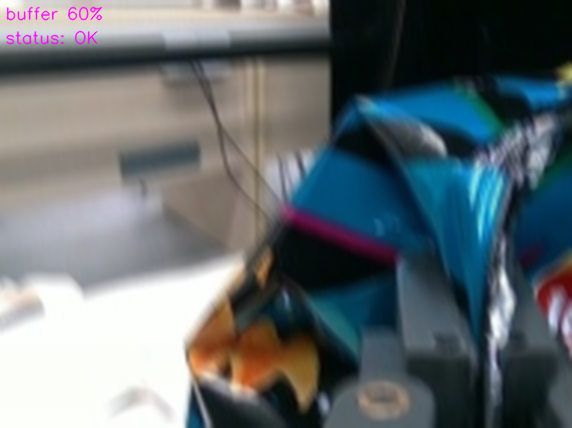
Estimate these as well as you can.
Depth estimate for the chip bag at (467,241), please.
94 mm.
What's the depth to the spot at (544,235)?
128 mm.
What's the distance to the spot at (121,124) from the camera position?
1597 mm.
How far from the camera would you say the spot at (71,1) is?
1568 mm.
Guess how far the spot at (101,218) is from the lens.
2234 mm.
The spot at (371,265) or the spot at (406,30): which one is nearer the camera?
The spot at (371,265).
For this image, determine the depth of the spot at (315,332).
146 mm.
